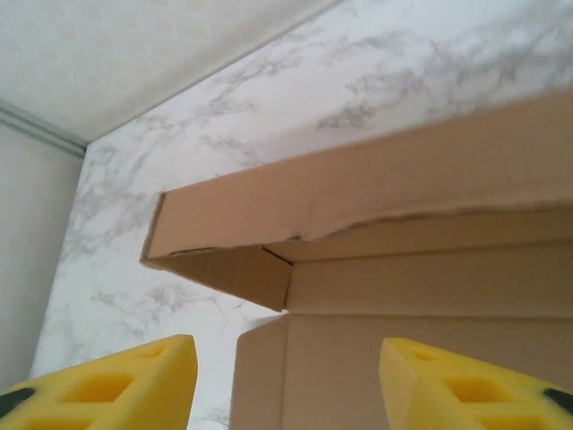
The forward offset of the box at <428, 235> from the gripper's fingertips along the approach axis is 161 mm.
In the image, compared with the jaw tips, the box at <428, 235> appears higher.
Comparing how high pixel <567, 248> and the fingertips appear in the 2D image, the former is higher.
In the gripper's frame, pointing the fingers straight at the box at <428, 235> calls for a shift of 102 mm right and 47 mm down.
